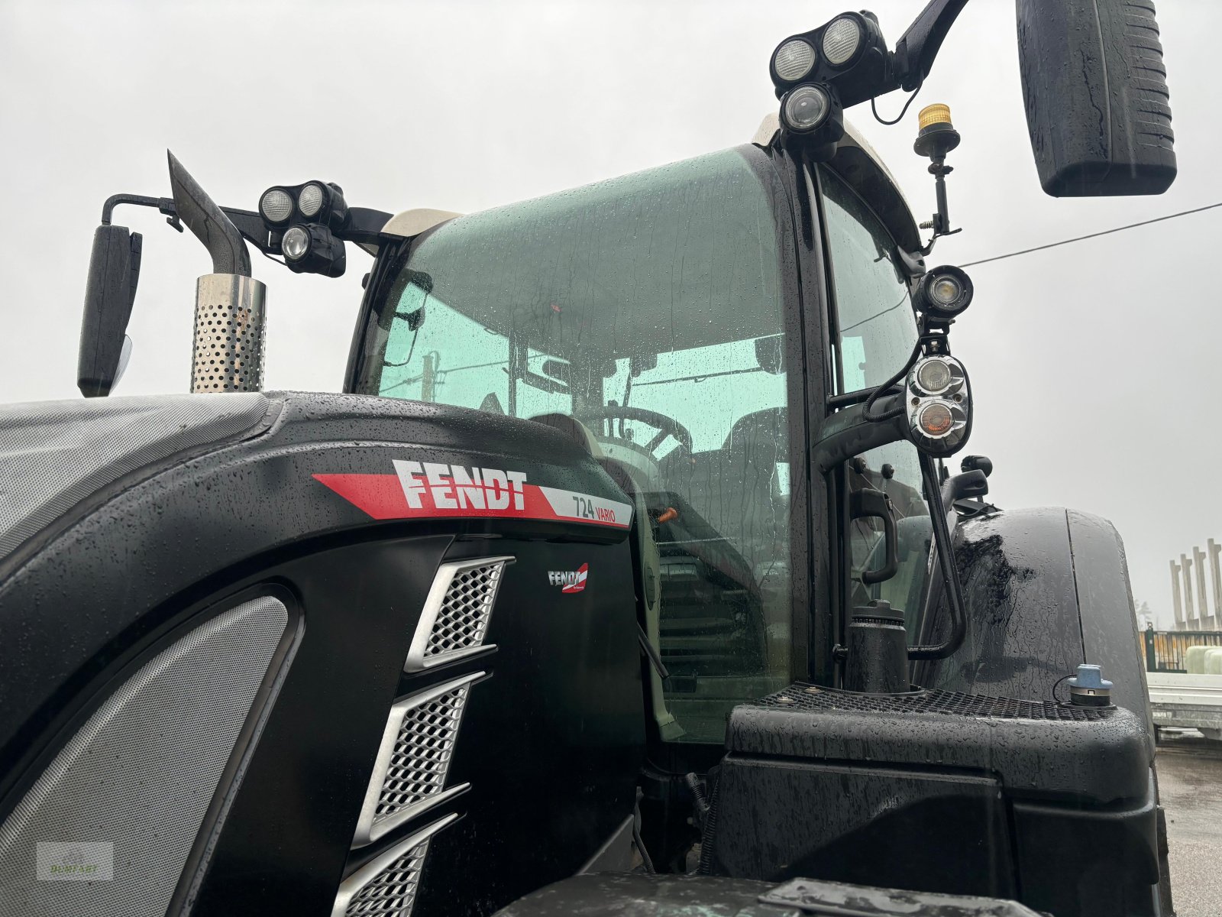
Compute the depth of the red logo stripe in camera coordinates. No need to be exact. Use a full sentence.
The range from the camera to the red logo stripe is 8 ft.
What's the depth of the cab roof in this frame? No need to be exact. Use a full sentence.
The distance between the lens and the cab roof is 13 ft.
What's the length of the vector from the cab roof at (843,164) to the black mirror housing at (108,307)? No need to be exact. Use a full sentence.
The segment joining the cab roof at (843,164) and the black mirror housing at (108,307) has a length of 7 ft.
